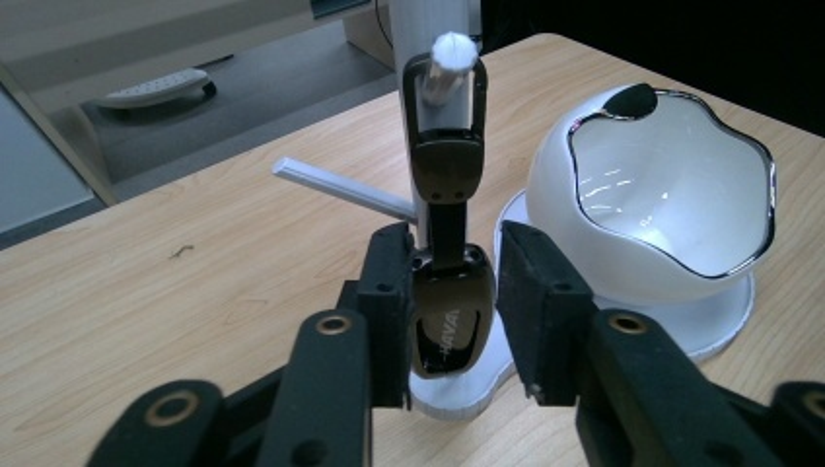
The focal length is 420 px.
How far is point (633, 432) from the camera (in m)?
0.054
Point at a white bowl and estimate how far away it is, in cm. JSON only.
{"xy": [650, 185], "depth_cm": 29.1}
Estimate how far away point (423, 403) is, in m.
0.233
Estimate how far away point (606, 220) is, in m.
0.299
